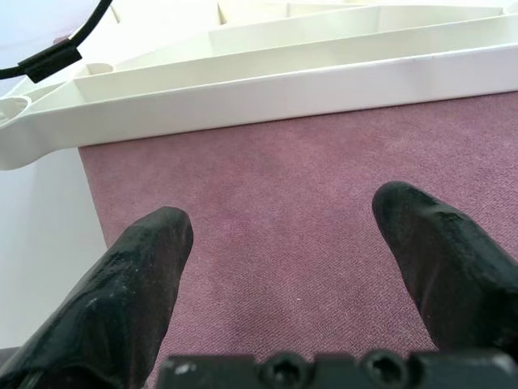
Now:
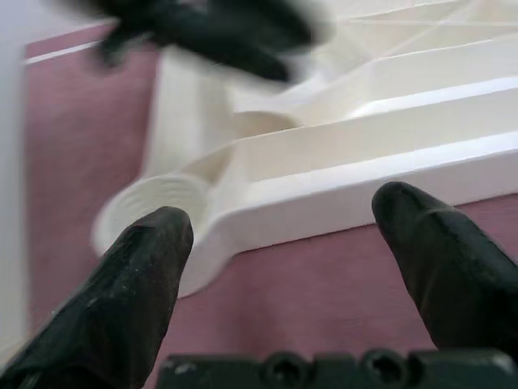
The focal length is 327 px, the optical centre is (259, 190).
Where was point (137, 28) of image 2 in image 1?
moved
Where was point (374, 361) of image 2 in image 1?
on the gripper
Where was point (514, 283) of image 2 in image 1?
on the gripper
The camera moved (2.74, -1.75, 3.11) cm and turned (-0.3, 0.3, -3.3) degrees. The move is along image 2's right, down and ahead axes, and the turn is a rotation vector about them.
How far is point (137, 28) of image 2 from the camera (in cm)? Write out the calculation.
Same point in image 1: it moved, so can't triangulate
Depth ≈ 14.2 cm
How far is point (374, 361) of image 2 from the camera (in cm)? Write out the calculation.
Same point in image 1: it moves with the camera, so can't triangulate
Depth ≈ 5.6 cm
